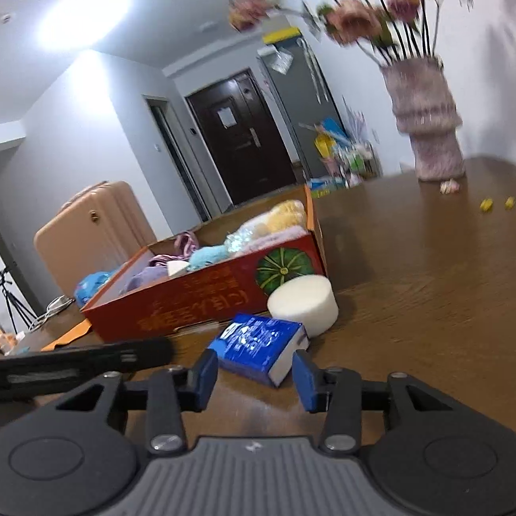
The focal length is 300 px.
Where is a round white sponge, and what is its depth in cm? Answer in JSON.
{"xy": [303, 304], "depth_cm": 24.7}
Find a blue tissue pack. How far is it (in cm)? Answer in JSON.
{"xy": [254, 345], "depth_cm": 23.4}
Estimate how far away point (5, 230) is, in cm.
313.5
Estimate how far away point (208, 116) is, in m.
4.25
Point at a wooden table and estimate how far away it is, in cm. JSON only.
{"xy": [432, 309], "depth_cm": 21.6}
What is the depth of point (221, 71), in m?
3.81
